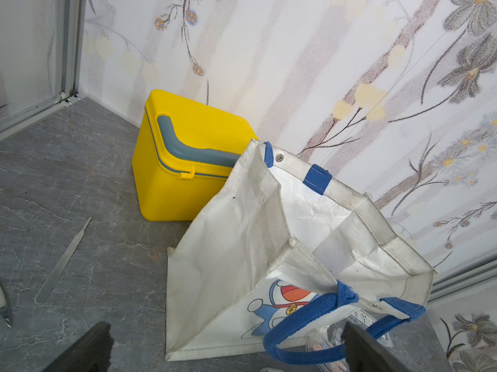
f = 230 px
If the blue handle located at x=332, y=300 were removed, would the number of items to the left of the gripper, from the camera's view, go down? No
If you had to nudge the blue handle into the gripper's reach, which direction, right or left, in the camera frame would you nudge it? Left
